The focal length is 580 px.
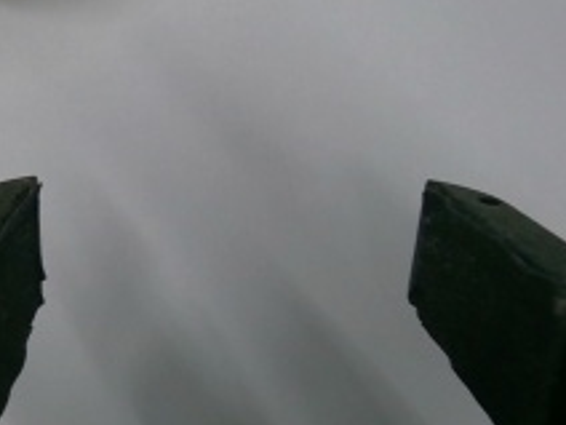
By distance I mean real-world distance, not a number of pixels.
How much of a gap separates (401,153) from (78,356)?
9.0cm

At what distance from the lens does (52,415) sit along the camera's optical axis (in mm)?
117

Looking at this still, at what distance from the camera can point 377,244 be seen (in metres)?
0.139

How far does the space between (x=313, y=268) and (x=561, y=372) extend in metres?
0.066

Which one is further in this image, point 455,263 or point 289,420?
point 289,420

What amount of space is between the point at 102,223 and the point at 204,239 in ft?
0.081

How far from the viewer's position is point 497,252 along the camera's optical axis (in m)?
0.083

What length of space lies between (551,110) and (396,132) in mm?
39

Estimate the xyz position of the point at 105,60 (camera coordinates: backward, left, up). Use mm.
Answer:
(-151, 48, 42)

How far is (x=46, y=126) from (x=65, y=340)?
0.056 metres

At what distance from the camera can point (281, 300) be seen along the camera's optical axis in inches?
5.20

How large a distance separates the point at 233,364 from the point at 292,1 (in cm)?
10.1

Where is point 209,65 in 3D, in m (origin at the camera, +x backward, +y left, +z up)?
(-0.154, 0.020, 0.040)

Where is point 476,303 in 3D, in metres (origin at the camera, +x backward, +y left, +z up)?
(-0.088, -0.026, -0.012)

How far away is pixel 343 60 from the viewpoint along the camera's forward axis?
15.8 cm

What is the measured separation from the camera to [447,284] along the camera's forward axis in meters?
0.095

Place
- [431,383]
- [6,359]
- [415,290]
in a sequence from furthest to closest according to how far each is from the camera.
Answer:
[431,383] → [415,290] → [6,359]

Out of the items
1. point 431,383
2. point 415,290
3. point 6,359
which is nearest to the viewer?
point 6,359

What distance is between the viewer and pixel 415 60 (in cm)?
16.0

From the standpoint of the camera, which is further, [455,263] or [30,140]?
[30,140]

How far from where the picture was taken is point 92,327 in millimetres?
125

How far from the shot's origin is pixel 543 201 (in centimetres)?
14.8

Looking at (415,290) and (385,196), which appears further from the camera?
(385,196)
